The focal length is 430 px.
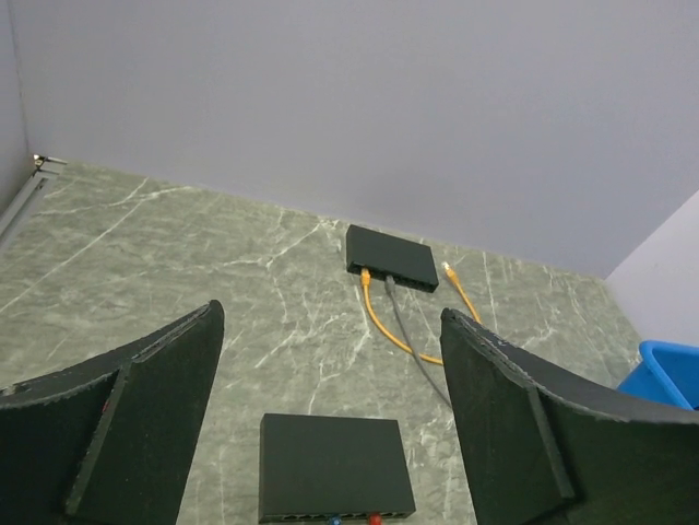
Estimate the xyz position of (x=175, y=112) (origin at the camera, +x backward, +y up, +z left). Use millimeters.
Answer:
(-640, 230, 260)

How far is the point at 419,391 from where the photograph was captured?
22.82 inches

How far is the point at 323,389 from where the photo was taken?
1.736 feet

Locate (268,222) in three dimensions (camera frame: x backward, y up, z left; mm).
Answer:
(-723, 72, 135)

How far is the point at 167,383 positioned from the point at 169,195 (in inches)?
25.42

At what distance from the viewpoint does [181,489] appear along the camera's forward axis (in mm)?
116

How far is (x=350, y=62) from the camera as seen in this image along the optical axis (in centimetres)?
61.8

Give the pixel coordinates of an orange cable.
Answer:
[379,325]

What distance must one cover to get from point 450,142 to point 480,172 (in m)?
0.09

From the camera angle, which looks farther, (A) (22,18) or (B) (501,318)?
(B) (501,318)

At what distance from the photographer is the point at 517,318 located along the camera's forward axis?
77.4 cm

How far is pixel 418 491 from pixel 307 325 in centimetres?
24.8

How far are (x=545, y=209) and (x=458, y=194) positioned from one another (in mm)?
195

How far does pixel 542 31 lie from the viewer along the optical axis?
615mm

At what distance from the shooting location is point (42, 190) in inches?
23.69

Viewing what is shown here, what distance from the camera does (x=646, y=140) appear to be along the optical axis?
76.3cm

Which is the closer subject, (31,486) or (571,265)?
(31,486)

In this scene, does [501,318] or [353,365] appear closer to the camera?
[353,365]
